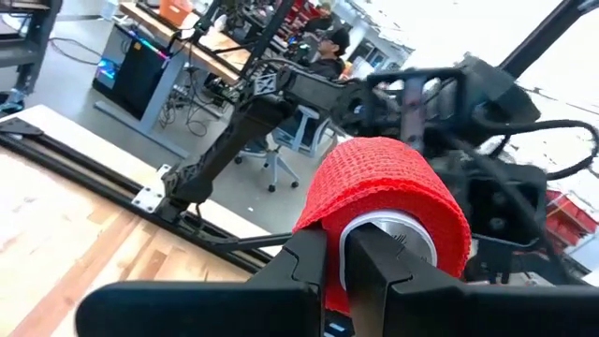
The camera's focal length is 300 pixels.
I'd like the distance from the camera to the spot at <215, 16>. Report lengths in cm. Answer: around 199.6 cm
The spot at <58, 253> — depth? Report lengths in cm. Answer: around 51.8 cm
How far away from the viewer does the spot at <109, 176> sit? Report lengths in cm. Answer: around 69.5 cm
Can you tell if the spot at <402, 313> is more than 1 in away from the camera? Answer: yes
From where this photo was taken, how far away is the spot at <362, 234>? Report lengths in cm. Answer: around 8.2 cm
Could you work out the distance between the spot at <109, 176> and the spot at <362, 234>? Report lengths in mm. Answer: around 766 mm
